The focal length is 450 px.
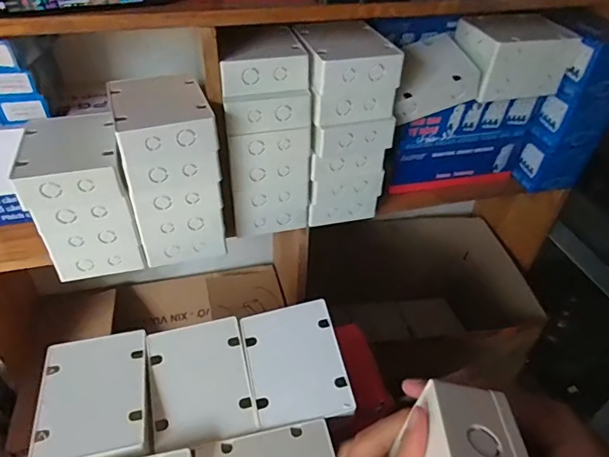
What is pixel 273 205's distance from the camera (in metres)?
0.62

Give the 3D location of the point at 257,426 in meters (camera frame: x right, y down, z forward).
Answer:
(-0.049, 0.204, 0.461)

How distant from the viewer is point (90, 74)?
0.66m

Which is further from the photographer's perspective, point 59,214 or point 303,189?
point 303,189

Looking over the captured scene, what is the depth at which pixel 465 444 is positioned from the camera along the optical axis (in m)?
0.21

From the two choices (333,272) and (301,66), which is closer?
(301,66)

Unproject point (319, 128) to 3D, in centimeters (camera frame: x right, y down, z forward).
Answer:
(1.8, -12.6, 56.3)

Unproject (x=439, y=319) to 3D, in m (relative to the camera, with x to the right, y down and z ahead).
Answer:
(0.332, 0.222, 1.097)

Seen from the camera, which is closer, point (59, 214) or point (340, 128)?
point (59, 214)

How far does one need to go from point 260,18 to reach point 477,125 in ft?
1.22

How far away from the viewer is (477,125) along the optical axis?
68.0cm

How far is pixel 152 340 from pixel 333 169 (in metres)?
0.31

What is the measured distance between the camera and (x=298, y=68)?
0.53 meters

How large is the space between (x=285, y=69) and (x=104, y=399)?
413 millimetres

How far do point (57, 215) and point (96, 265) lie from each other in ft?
0.29

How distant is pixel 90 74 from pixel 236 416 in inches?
20.51

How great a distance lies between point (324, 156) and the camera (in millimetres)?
591

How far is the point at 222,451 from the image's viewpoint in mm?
442

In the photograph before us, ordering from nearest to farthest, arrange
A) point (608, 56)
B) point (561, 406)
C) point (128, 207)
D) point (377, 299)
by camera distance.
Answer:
point (561, 406) → point (128, 207) → point (608, 56) → point (377, 299)

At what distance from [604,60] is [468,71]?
189 mm

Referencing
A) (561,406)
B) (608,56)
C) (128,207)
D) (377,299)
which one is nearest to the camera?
(561,406)

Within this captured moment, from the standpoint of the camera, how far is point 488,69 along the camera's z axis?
1.989 ft

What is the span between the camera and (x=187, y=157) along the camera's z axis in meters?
0.51
